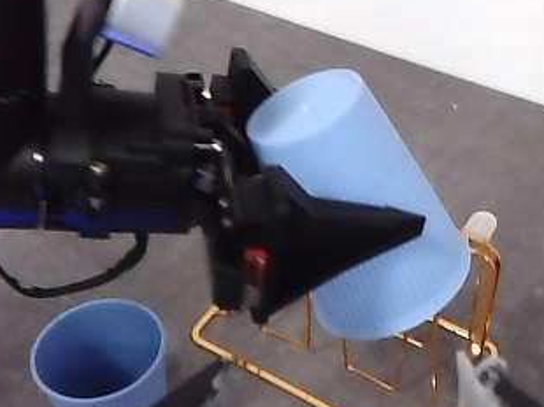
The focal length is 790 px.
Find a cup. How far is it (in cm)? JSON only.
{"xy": [323, 127], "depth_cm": 32.7}
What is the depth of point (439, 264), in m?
0.377
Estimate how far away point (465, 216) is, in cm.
76.6
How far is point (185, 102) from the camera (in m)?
0.343
